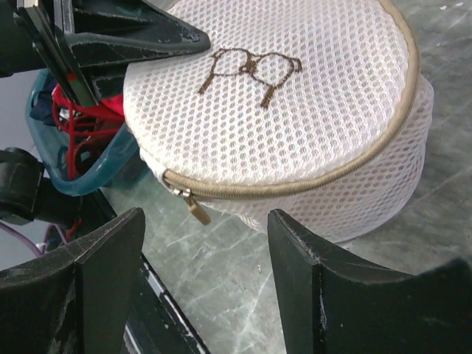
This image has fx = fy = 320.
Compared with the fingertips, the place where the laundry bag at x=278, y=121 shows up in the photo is higher.
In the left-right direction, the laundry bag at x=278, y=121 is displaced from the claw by 4 centimetres right.
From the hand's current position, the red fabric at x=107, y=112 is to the left.
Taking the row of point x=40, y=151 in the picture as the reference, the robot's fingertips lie below it.
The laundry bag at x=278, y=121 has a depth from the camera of 16 centimetres.
